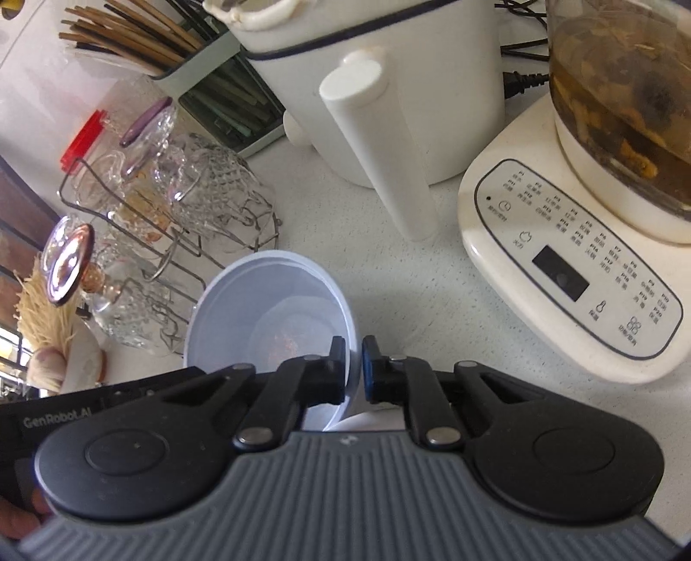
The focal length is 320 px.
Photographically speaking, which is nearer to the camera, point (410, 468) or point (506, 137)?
point (410, 468)

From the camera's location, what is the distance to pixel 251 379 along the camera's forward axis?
87mm

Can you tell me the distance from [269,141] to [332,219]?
5.75 inches

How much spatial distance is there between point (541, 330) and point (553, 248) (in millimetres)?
42

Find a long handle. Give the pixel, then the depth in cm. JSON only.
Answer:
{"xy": [380, 151], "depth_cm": 12.4}

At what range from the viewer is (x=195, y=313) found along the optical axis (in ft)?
0.563

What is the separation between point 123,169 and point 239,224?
4.82 inches

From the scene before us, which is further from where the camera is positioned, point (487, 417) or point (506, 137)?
point (506, 137)

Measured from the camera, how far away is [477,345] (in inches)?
6.62

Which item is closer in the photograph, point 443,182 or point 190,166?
point 190,166

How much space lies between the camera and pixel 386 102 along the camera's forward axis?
103 mm

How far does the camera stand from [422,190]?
0.149 metres

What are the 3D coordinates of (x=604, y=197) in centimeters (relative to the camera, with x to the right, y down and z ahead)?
(13.5, -3.6, 12.8)

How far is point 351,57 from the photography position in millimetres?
126

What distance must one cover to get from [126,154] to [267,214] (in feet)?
0.454

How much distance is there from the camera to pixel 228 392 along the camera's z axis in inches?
2.92

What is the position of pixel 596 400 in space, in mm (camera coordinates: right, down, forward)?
(135, 74, 125)

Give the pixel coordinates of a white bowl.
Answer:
(372, 421)

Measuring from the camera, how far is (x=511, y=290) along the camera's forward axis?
0.141m
